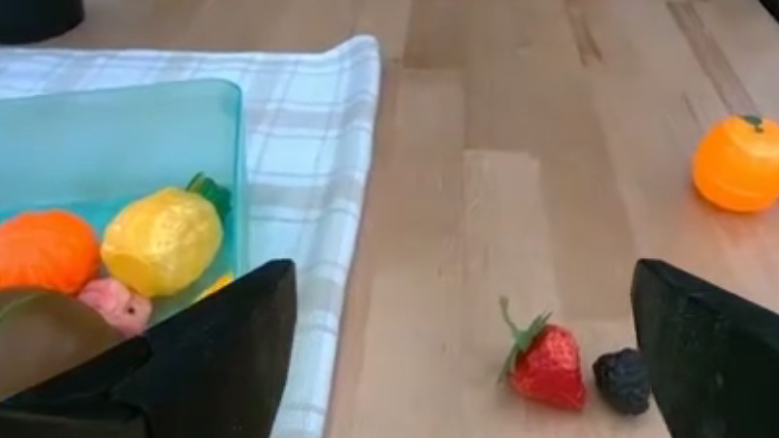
Input: If a rail moved the gripper sideways until it reached the strawberry at pixel (540,371), would it carry the gripper right or left in the camera image?
Output: right
Input: When the blackberry is dragged toward the photo's centre, which side of it trails, left or right?
Output: right
Input: If the blackberry were dragged vertically to the bottom of the photo, would the bottom-left quarter contain it?
Output: no
